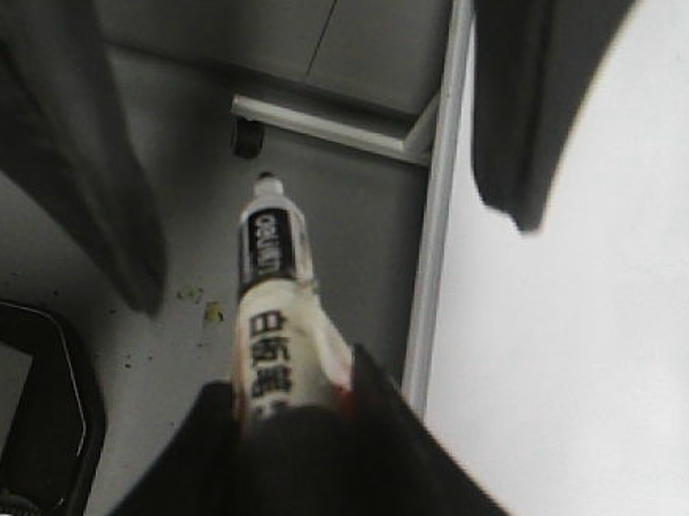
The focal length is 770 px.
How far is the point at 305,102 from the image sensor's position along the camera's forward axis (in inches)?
48.35

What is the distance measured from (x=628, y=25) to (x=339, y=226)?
0.851 metres

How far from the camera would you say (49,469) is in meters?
0.901

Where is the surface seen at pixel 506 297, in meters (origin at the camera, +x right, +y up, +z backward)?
(0.089, -0.022, -0.440)

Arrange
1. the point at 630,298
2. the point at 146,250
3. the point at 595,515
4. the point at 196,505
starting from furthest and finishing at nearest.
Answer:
the point at 630,298, the point at 595,515, the point at 146,250, the point at 196,505

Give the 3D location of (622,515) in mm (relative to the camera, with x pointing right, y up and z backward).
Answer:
(120, -111, -353)

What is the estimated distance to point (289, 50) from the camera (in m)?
1.128

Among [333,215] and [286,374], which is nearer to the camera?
[286,374]

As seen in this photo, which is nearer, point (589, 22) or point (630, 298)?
point (589, 22)

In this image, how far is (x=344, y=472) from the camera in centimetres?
8.6

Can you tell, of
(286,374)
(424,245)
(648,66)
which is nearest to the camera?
(286,374)

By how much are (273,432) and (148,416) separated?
105.8cm

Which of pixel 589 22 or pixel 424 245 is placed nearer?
pixel 589 22

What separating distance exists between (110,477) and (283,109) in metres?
0.605

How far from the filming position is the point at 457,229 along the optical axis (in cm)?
48.6

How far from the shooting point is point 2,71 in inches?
4.33

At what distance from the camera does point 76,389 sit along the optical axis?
0.947 metres

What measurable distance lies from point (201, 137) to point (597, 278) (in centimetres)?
96.1

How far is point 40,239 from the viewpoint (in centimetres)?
113.4

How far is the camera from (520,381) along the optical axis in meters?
0.414

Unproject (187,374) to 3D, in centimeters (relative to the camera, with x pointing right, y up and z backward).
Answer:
(-23.1, -17.1, -113.3)

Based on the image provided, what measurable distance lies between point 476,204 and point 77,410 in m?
0.658

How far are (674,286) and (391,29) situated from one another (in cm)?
72.5
